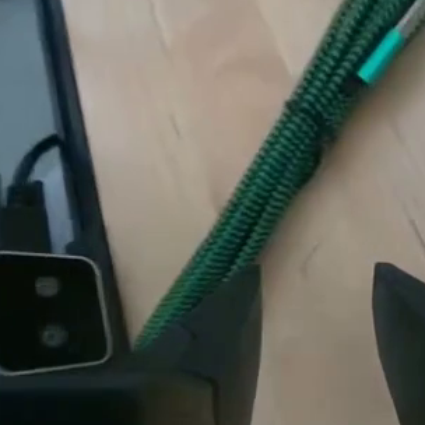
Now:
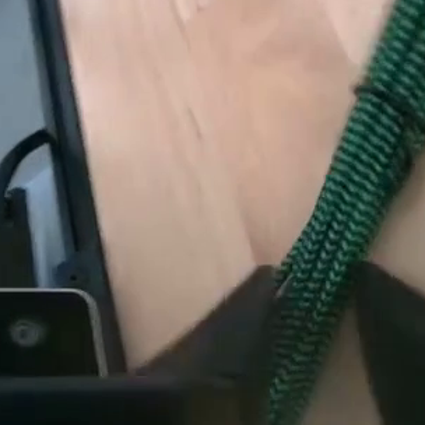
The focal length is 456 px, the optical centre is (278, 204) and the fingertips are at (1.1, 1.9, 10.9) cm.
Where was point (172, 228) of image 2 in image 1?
[159, 208]
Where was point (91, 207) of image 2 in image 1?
[95, 198]
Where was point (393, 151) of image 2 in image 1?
[308, 150]
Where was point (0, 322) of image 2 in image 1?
[28, 278]
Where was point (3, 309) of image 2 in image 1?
[29, 270]
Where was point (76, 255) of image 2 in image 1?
[85, 234]
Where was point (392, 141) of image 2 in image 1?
[308, 143]
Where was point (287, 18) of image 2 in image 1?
[245, 44]
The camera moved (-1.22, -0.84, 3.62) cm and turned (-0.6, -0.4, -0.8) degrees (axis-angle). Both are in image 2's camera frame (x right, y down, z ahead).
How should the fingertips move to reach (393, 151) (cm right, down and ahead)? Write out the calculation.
Same point in image 1: (308, 150)
Lens distortion: small
Without the rotation = (308, 150) rotated by (0.6, 0.4, 0.8) degrees = (312, 146)
Parallax in x = 312 - 393 = -81 px
Pixels from centre = 312 - 278 = 34 px
Depth = (focal length * move right - pixels from centre * move ahead) / parallax = (456 * (-1.22) - 34 * 3.62) / (-81) = (-556.32 - 123.08) / (-81) = -679.4 / (-81) = 8.4 cm
Right of the camera = (x - centre x) * depth / focal length = (393 - 278) * 8.4 / 456 = 2.1 cm
Down from the camera = (y - centre y) * depth / focal length = (151 - 204) * 8.4 / 456 = -1.0 cm
From the fingertips = (right, down, depth) - fingertips = (2.1, -1.0, 8.4) - (1.1, 1.9, 10.9) = (1.0, -2.9, -2.5) cm
Between the fingers? no
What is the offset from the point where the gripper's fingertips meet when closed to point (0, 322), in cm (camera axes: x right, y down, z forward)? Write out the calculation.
Same point in image 1: (28, 278)
Lens distortion: small
Without the rotation = (28, 278) rotated by (0.6, 0.4, 0.8) degrees = (32, 269)
Parallax in y = 269 - 322 = -53 px
Pixels from centre = 269 - 204 = 65 px
Depth = (focal length * move down - pixels from centre * move ahead) / parallax = (456 * (-0.84) - 65 * 3.62) / (-53) = (-383.04 - 235.3) / (-53) = -618.34 / (-53) = 11.7 cm
Right of the camera = (x - centre x) * depth / focal length = (0 - 278) * 11.7 / 456 = -7.1 cm
Down from the camera = (y - centre y) * depth / focal length = (322 - 204) * 11.7 / 456 = 3.0 cm
From the fingertips = (right, down, depth) - fingertips = (-7.1, 3.0, 11.7) - (1.1, 1.9, 10.9) = (-8.2, 1.1, 0.8) cm
Between the fingers? no
